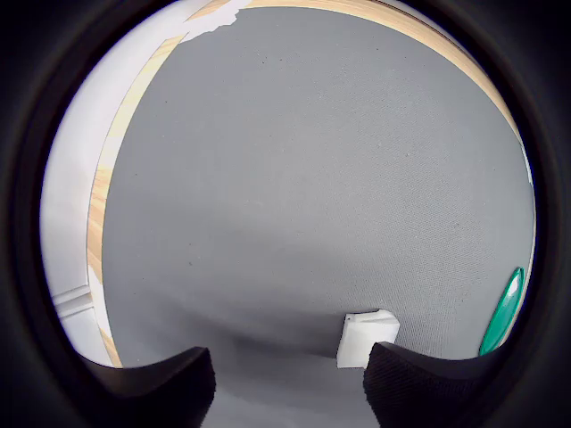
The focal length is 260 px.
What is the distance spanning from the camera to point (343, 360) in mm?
89

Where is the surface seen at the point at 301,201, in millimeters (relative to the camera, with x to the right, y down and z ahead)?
(5, -8, 102)

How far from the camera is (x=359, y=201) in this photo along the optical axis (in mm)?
99

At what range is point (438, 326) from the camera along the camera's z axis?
0.305 feet

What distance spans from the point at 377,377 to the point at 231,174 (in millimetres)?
104

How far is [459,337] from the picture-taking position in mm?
90

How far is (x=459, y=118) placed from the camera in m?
0.090

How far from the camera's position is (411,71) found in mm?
94

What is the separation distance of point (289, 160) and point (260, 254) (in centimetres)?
4.1

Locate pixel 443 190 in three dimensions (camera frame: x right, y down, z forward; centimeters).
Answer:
(7.3, -1.4, 9.4)

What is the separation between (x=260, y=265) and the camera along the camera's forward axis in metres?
0.104

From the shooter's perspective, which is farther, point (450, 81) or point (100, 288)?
point (100, 288)

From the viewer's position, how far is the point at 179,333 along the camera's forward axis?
4.34 inches

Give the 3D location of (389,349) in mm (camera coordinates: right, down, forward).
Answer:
(34, 43, 66)

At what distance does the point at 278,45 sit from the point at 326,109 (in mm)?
54

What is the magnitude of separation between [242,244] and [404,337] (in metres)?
0.090

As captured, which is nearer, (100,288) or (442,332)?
(442,332)

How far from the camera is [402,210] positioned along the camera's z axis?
97mm

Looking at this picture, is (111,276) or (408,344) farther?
(111,276)

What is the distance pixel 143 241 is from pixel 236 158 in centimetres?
6.8

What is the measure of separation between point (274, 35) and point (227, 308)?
6.02 inches
